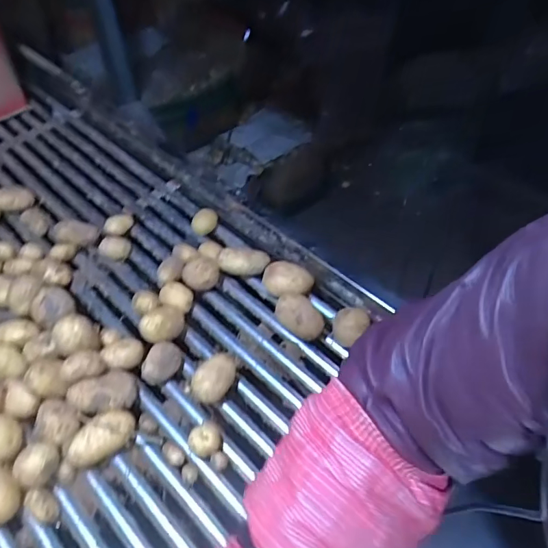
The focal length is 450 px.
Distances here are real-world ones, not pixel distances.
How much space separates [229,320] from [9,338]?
0.885ft

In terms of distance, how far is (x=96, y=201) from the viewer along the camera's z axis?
0.755 m

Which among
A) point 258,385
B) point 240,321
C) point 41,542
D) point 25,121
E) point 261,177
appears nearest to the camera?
point 41,542

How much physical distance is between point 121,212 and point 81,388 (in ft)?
1.105

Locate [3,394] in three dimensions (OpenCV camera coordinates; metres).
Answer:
(-0.292, 0.130, 0.482)

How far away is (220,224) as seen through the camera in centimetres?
70.5

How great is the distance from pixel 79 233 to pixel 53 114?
0.393 m

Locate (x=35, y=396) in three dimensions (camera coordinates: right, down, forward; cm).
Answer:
(-26.2, 13.4, 49.1)

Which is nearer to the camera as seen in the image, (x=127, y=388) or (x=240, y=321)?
(x=127, y=388)

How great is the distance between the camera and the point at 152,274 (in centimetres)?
65.9

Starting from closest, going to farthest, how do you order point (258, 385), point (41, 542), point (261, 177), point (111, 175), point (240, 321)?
point (41, 542) → point (258, 385) → point (240, 321) → point (111, 175) → point (261, 177)

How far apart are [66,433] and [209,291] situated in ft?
0.816

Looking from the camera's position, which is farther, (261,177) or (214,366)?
(261,177)

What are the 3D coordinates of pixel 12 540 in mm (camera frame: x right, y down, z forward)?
(-256, 261, 438)

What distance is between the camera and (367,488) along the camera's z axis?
0.995 ft

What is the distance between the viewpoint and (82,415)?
0.485 metres

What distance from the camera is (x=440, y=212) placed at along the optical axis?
1.737m

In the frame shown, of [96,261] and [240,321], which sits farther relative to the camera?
[96,261]

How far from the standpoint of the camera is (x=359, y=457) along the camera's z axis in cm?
30.5

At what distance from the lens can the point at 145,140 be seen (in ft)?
2.750

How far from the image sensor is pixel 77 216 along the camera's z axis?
2.384ft

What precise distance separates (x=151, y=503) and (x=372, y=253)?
1.590m

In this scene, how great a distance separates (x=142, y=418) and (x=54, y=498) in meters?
0.113
